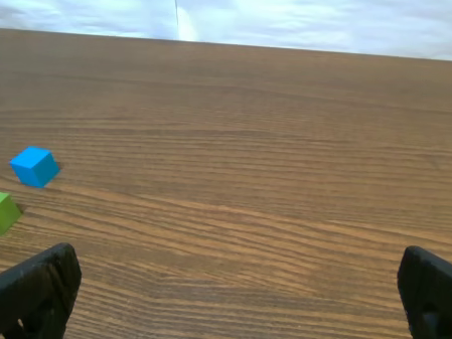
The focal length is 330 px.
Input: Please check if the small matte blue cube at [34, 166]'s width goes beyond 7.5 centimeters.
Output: No.
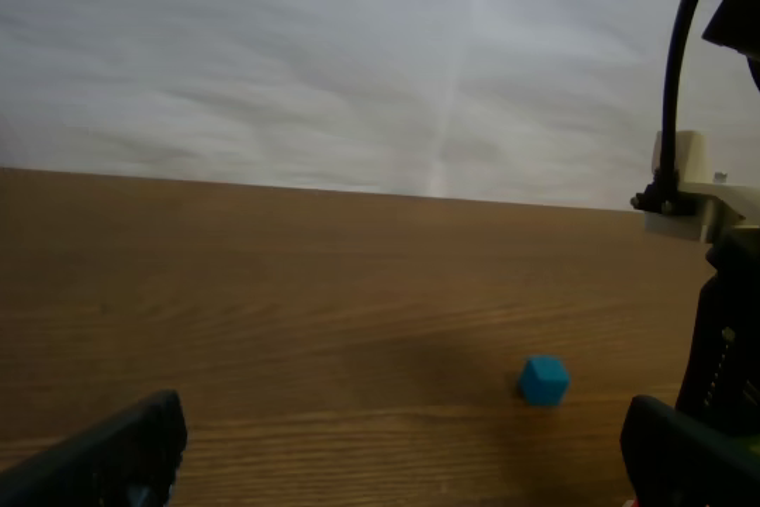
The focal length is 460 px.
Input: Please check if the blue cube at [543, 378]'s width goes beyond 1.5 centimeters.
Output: Yes.
